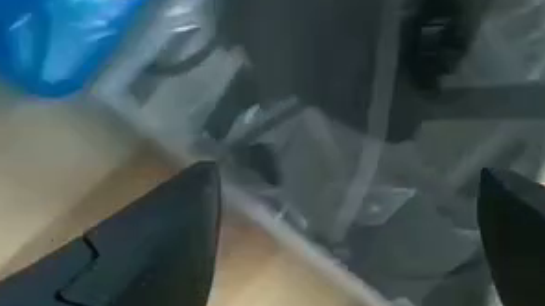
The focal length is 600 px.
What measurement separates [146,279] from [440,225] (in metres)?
0.113

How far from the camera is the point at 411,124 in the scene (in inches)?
6.16

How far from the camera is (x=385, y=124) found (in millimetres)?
152

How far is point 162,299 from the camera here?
75mm

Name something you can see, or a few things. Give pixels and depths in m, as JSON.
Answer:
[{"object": "dark jewel case", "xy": [422, 105], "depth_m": 0.158}]

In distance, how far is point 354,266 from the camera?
5.95 inches

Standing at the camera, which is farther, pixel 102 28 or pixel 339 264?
pixel 339 264

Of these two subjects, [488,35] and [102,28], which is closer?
[102,28]

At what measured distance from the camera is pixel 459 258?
16.8 cm

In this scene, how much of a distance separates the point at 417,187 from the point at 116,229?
0.099 metres

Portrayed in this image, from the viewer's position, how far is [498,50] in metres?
0.169

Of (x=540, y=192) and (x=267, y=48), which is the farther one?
(x=267, y=48)

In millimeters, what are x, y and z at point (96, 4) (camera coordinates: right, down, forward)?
(-29, -25, 100)

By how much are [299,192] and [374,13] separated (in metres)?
0.048

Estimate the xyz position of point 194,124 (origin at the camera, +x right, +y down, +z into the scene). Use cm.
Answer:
(-1.6, -0.6, 12.8)

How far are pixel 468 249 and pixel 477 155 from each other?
27 millimetres

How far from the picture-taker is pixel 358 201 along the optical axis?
15.1cm

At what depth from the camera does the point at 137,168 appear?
133 mm
